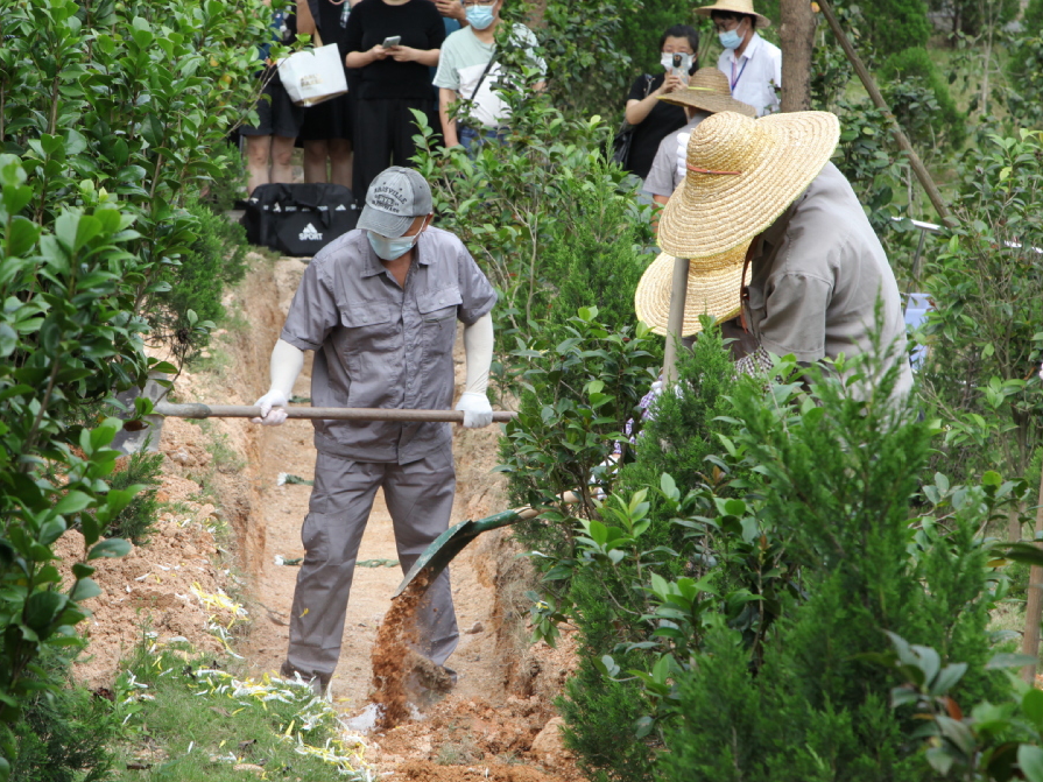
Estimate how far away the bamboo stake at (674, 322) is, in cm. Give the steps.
Opposite edges: (682, 258), (668, 385)
True size: about 37.4 cm
Size in the image = sqrt((682 - 668)^2 + (385 - 258)^2) = 128 px
Focal length: about 2550 px
Depth = focal length * true size / size in the image = 2550 * 37.4 / 128 = 745.1 cm
